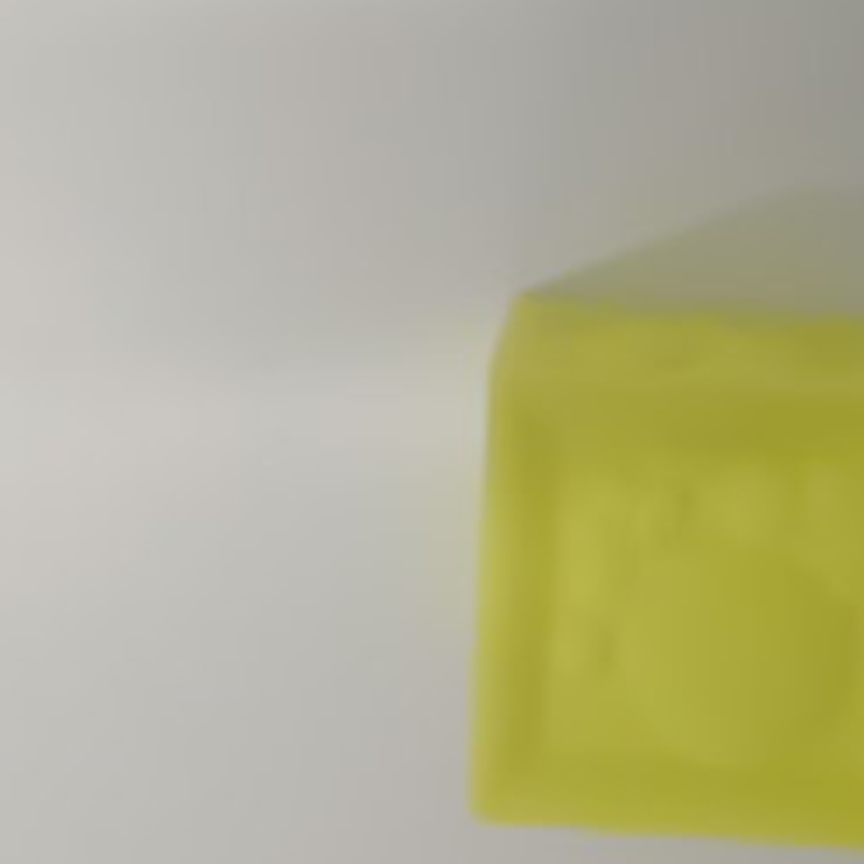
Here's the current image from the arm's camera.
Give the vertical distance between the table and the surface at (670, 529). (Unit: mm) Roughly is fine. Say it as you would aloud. Fifty-one millimetres
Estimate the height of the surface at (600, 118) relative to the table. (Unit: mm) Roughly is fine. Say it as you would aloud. Zero millimetres
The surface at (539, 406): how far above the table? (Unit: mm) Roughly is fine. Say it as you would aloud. Fifty-two millimetres
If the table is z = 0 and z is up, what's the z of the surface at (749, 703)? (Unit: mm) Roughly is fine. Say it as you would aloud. Fifty-one millimetres
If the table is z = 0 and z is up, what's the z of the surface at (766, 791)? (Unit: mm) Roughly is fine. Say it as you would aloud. Fifty-two millimetres
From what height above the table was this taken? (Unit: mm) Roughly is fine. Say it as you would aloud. Two hundred forty millimetres
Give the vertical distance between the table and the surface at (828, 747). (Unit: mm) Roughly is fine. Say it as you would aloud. Fifty-one millimetres
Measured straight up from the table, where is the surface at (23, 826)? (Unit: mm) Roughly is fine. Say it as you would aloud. Zero millimetres
